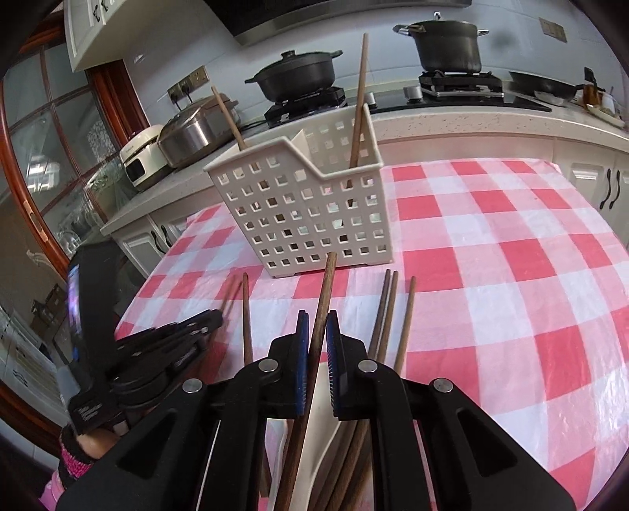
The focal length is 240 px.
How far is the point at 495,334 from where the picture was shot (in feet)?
0.48

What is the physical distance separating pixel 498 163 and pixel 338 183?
0.36 metres

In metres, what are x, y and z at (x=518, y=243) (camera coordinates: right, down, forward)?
(0.223, -0.019, 0.198)

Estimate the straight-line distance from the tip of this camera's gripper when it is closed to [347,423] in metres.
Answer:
0.08

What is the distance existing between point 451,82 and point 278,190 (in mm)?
581

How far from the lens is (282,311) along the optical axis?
0.789ft

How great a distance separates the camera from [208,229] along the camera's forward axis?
46.5cm

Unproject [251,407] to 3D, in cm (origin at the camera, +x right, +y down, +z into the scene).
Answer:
(-1.8, 4.2, 5.8)

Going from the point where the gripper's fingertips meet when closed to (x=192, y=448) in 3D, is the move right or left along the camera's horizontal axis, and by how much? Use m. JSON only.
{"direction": "left", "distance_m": 0.035}

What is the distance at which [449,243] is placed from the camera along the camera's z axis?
235 millimetres

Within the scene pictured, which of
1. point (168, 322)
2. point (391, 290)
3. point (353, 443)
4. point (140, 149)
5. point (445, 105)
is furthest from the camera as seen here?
point (140, 149)

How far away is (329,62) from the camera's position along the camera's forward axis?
1.678ft

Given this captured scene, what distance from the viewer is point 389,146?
1.290 ft

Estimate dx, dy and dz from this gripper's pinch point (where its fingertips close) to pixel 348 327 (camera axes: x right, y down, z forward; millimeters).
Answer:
(27, 21, 73)

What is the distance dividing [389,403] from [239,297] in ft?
0.81

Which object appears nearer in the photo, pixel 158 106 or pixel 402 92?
pixel 402 92

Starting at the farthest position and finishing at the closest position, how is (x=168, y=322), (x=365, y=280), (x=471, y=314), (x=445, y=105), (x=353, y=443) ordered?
(x=445, y=105) > (x=168, y=322) > (x=365, y=280) > (x=471, y=314) > (x=353, y=443)

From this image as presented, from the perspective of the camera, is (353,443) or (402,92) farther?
(402,92)

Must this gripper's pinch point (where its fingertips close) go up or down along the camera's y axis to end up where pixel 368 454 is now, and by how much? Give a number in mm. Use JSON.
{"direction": "down", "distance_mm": 91}

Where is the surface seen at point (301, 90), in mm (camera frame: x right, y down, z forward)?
(-40, -455, 539)

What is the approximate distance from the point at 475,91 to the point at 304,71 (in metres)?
0.45

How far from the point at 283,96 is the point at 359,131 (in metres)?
0.50

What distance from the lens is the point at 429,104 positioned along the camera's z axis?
37.7cm

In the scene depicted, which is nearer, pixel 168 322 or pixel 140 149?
pixel 168 322

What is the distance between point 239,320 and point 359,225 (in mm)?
159

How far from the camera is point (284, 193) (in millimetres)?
201

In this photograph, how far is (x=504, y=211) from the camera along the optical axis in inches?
9.40
